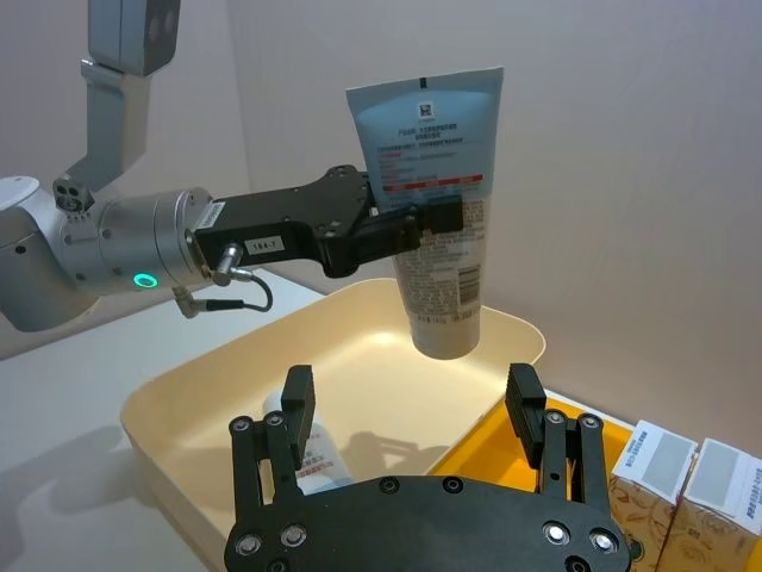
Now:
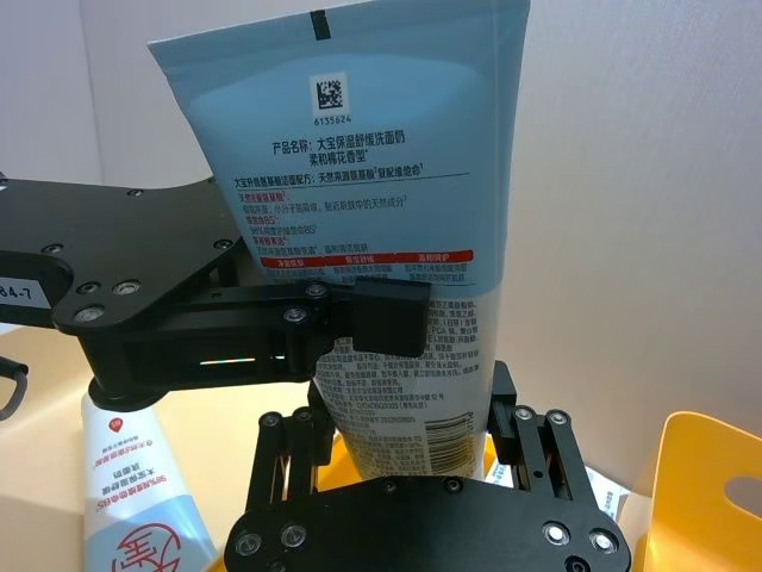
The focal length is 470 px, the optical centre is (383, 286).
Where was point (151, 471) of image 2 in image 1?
[321, 457]
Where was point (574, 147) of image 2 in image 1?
[679, 144]
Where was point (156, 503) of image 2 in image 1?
[328, 483]
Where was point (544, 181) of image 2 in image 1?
[653, 181]
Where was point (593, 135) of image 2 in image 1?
[697, 130]
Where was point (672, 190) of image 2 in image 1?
out of view
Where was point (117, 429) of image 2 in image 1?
hidden
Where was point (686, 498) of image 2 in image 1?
out of view
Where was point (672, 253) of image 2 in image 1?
out of view
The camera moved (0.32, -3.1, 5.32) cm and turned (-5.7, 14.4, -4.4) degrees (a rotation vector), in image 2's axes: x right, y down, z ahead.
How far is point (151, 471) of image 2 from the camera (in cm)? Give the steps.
In image 1: (321, 457)
Lens distortion: small
Corrected for the turn = (321, 457) rotated by (5.7, -14.4, 4.4) degrees = (186, 406)
Disparity in y = 406 - 471 = -65 px
Pixels from centre = 406 - 286 = 120 px
Depth = (focal length * move down - pixels from centre * move ahead) / disparity = (470 * (-3.1) - 120 * 5.32) / (-65) = (-1457 - 638.4) / (-65) = -2095.4 / (-65) = 32.2 cm
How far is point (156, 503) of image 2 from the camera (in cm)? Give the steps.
In image 1: (328, 483)
Lens distortion: small
Corrected for the turn = (328, 483) rotated by (5.7, -14.4, 4.4) degrees = (192, 431)
Disparity in y = 431 - 503 = -72 px
Pixels from centre = 431 - 286 = 145 px
Depth = (focal length * move down - pixels from centre * move ahead) / disparity = (470 * (-3.1) - 145 * 5.32) / (-72) = (-1457 - 771.4) / (-72) = -2228.4 / (-72) = 31.0 cm
